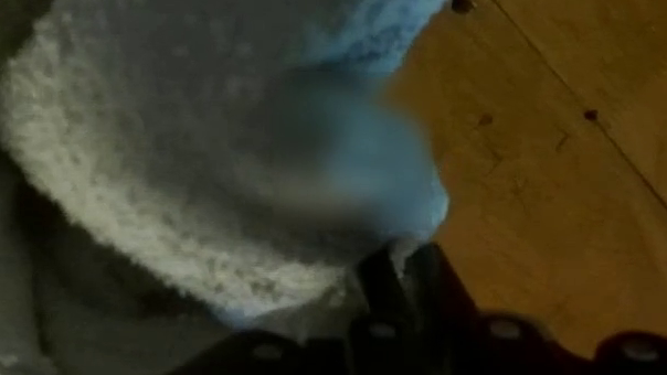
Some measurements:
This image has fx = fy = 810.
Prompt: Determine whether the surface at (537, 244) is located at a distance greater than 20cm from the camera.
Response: Yes

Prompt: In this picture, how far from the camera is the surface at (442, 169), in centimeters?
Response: 33.3cm

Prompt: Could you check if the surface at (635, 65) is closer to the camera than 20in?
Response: Yes

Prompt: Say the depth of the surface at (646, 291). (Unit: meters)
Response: 0.389m

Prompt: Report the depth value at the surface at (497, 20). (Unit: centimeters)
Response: 32.1cm

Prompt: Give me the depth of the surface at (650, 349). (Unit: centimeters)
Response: 12.5cm

